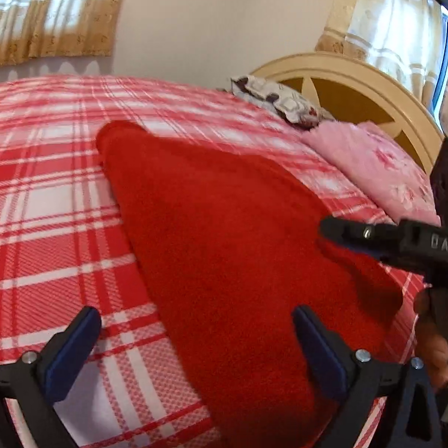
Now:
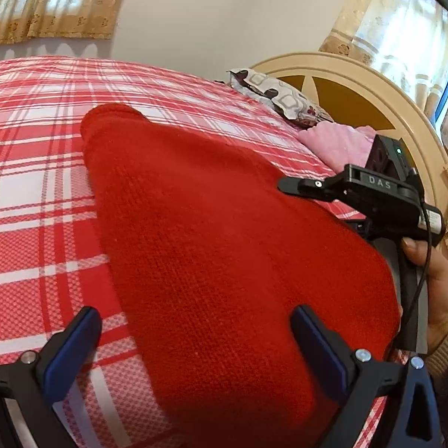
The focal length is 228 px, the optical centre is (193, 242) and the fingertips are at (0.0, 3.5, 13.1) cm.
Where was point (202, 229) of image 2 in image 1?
[217, 232]
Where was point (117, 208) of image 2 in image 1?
[141, 214]
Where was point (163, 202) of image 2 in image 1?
[181, 210]
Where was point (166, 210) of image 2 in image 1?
[184, 217]
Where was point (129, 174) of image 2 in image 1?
[148, 185]
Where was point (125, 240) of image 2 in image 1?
[153, 240]
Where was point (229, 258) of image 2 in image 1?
[241, 259]
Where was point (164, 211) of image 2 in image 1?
[182, 217]
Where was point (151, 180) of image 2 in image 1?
[168, 190]
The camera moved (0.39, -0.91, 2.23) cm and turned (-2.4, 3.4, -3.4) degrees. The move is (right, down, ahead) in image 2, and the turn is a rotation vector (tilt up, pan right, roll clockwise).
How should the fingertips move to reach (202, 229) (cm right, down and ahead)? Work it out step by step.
Same point in image 1: (217, 232)
Lens distortion: small
Without the rotation = (217, 232) rotated by (2.4, -3.4, 3.4) degrees = (204, 224)
Disparity in y = 224 - 229 = -5 px, too small to triangulate
Estimated depth: about 11.9 cm
Right of the camera = (x - centre x) * depth / focal length = (202 - 193) * 11.9 / 228 = 0.5 cm
Down from the camera = (y - centre y) * depth / focal length = (229 - 242) * 11.9 / 228 = -0.7 cm
From the fingertips = (right, down, depth) - fingertips = (0.5, -0.7, 11.9) - (0.0, 3.5, 13.1) = (0.5, -4.2, -1.2) cm
Between the fingers? no
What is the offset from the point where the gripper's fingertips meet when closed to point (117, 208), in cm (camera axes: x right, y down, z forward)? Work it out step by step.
Same point in image 1: (141, 214)
Lens distortion: too large to triangulate
Estimated depth: about 12.7 cm
Right of the camera: about -4.5 cm
Down from the camera: about -2.0 cm
From the fingertips = (right, down, depth) - fingertips = (-4.5, -2.0, 12.7) - (0.0, 3.5, 13.1) = (-4.5, -5.5, -0.4) cm
Between the fingers? no
